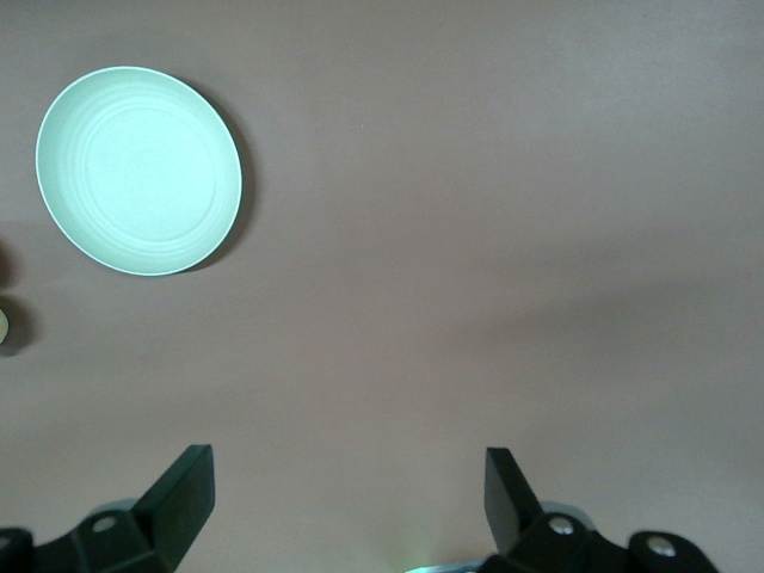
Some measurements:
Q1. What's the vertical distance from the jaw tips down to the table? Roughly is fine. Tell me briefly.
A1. The fingertips are 411 mm off the table.

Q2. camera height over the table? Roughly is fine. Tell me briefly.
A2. The lens's height over the table is 556 mm.

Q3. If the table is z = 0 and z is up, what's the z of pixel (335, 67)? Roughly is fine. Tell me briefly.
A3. Measured up from the table, pixel (335, 67) is at 0 mm.

